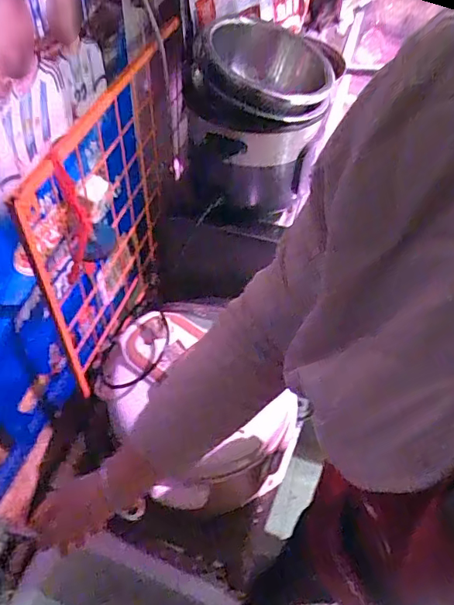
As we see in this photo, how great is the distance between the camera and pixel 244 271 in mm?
763

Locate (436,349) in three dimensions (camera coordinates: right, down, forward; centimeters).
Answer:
(10.6, 2.4, 24.4)

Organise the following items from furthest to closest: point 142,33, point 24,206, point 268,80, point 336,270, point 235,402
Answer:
point 268,80 → point 142,33 → point 235,402 → point 24,206 → point 336,270

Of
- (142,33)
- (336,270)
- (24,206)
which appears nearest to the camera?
(336,270)

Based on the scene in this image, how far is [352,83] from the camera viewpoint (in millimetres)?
1112

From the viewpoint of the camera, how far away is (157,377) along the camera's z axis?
66.4 centimetres

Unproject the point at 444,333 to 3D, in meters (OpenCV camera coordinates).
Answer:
(0.108, 0.015, 0.241)

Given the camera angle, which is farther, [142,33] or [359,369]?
[142,33]

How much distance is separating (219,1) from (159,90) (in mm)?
152

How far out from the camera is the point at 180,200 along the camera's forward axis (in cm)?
80.5

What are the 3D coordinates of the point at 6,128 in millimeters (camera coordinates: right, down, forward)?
(-211, -166, 463)

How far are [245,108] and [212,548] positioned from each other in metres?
0.66

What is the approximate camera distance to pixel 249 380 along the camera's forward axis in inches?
19.19

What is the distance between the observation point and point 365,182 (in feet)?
0.83

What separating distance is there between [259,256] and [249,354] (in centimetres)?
31.6

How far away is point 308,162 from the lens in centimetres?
75.1

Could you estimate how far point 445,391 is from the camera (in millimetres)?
245

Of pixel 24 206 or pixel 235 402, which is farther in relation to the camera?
pixel 235 402

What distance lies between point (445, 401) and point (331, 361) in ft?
0.23

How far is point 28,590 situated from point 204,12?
842mm

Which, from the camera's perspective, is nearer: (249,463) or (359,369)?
(359,369)

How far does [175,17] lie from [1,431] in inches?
23.13

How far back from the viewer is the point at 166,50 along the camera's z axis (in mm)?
665
